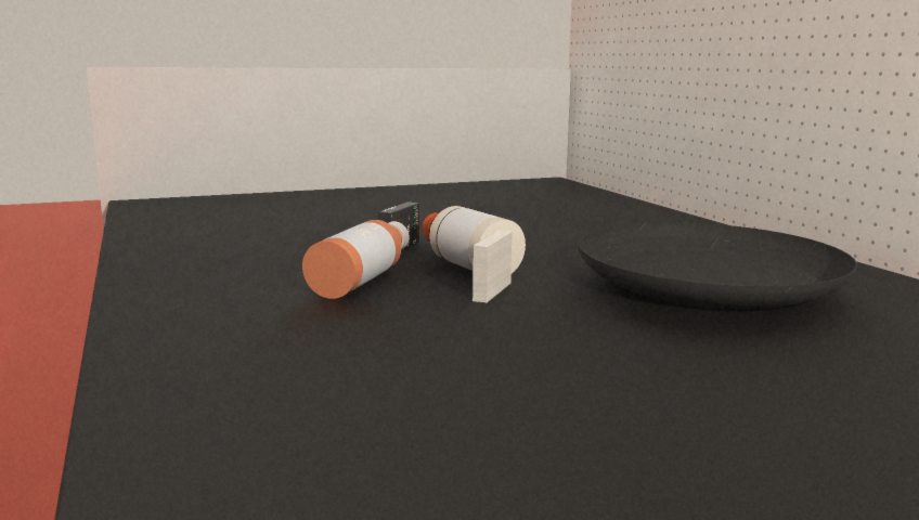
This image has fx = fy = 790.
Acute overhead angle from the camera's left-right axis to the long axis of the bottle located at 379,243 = 71 deg
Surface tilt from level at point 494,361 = 0 deg
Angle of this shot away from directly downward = 76 deg
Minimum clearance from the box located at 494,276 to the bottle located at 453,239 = 0.9 centimetres
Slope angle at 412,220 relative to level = 90 deg
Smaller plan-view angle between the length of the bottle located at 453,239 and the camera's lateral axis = 56 deg
